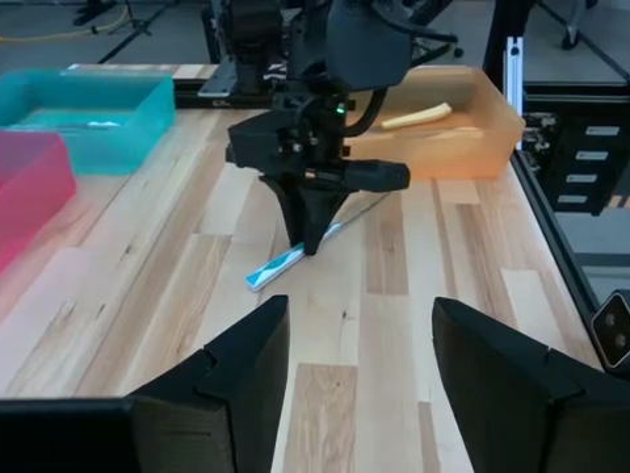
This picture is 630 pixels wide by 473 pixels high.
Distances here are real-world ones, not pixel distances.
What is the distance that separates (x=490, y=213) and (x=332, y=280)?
196mm

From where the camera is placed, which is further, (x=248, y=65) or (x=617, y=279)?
(x=617, y=279)

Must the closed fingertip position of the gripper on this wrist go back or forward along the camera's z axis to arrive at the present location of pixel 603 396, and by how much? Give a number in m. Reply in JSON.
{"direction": "back", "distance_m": 0.052}

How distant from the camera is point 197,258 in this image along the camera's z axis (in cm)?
42.4

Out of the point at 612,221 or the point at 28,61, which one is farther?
the point at 28,61

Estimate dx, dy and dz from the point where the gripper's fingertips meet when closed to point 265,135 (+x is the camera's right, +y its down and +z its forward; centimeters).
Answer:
(-5.0, -9.9, 22.5)

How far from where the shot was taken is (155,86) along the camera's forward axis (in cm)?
63.9

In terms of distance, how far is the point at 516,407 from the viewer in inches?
2.66

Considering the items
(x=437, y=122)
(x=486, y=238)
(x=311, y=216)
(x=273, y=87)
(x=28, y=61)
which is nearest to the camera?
(x=311, y=216)

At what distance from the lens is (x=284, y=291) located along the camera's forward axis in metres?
0.387

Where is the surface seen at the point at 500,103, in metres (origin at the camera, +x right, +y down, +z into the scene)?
(0.222, -0.159, 0.503)

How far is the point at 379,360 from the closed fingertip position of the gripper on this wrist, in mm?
237

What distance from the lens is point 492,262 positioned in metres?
0.403

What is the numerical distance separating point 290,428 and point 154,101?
470mm

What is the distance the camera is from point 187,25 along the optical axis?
376.6 centimetres

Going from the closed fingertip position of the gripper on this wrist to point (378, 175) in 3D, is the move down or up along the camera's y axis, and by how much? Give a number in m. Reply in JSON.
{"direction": "up", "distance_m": 0.071}

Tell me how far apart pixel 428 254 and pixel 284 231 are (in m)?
0.149

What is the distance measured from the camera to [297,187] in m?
0.383

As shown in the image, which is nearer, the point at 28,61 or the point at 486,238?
the point at 486,238

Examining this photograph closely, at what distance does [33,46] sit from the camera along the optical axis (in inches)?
138.62

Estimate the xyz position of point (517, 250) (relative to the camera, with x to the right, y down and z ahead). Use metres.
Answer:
(0.200, 0.014, 0.414)

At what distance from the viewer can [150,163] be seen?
1.833ft

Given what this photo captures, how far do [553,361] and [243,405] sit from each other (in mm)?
51

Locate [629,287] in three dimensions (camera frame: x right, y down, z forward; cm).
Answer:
(113.7, 18.3, 150.2)

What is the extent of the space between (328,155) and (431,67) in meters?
0.346

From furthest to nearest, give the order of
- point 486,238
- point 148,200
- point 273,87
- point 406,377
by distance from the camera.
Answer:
point 273,87 > point 148,200 > point 486,238 > point 406,377

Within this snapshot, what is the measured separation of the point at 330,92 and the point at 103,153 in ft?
1.105
